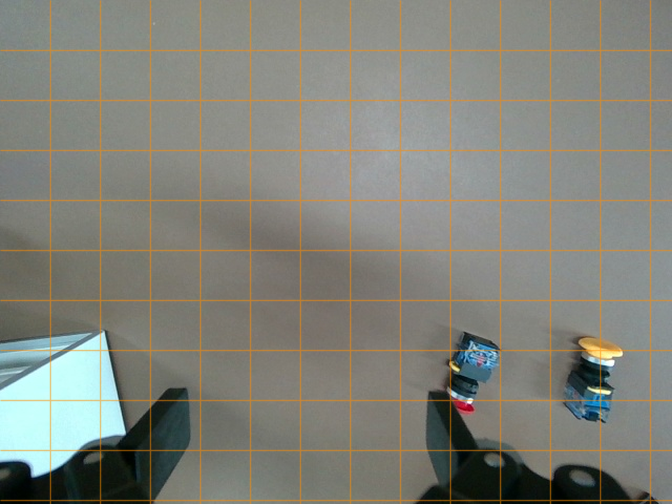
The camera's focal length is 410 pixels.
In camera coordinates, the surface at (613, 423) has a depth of 44.5 centimetres.
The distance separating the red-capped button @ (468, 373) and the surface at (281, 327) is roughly 20.2 centimetres.
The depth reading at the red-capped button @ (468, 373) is 41.4 centimetres.
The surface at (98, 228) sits 43.5 centimetres from the camera.
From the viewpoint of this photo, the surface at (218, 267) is 43.5 centimetres away.
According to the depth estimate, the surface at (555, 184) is 40.5 centimetres from the camera.
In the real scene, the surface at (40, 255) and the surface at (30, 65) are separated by 19.7 centimetres, point to point.
